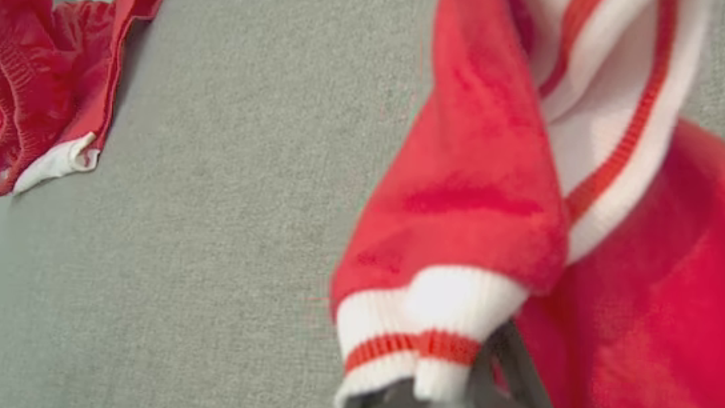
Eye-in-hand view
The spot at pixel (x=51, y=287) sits 0.401 m from the camera.
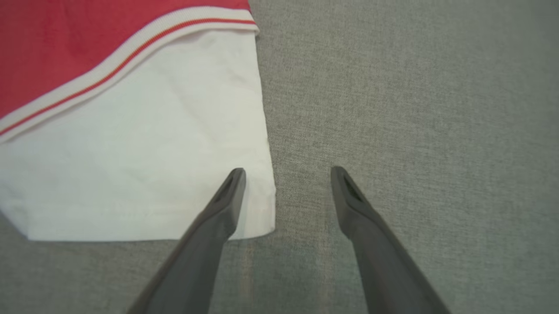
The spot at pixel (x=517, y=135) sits 0.141 m from the camera.
